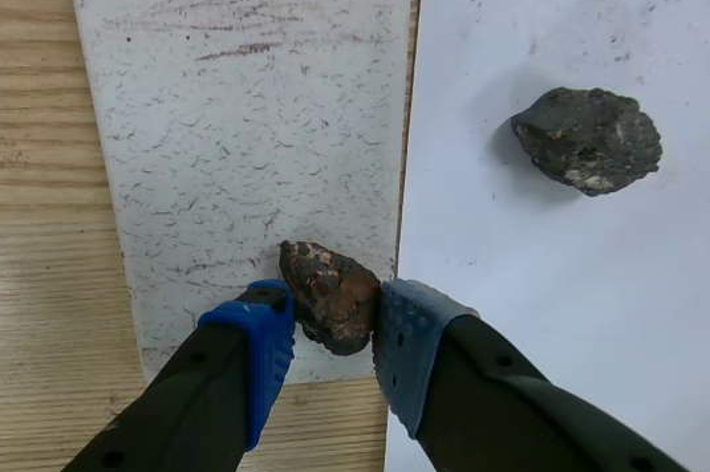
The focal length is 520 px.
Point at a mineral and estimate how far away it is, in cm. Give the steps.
Position in the image: (328, 295)
Edges: (294, 295), (377, 305)
Span in pixels = √((377 − 294)² + (305 − 295)²) = 84 px
True span ≈ 2.1 cm
Depth = focal length × true span ÷ span in pixels = 520 × 2.1 ÷ 84 = 13.0 cm
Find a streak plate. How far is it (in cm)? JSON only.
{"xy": [244, 138], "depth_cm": 10.4}
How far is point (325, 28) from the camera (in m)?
0.10
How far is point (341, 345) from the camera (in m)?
0.13
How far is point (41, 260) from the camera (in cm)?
12.3
